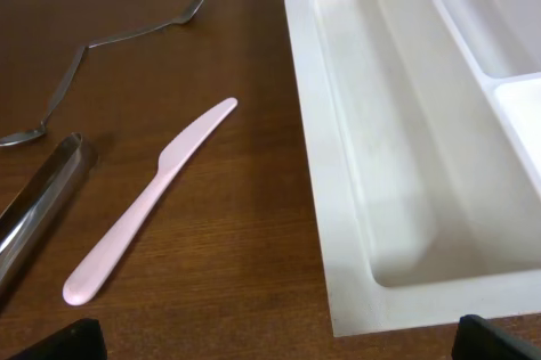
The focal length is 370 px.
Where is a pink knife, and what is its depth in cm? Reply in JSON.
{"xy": [91, 272], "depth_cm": 21.8}
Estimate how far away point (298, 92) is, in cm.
20.1
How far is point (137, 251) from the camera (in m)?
0.226
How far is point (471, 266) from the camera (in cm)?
18.7
